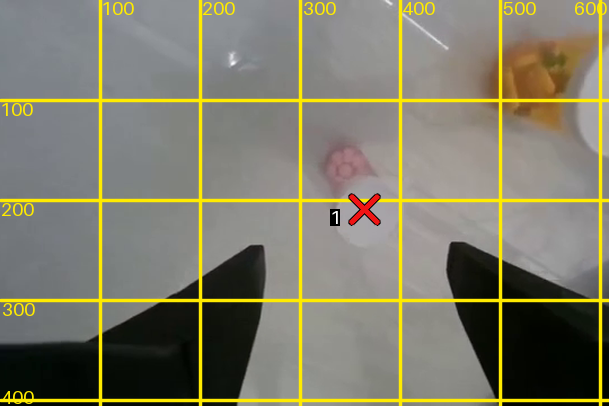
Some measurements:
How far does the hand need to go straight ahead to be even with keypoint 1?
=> 0.6 in
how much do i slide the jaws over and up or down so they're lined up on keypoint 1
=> Right: 0.1 in, up: 0.4 in
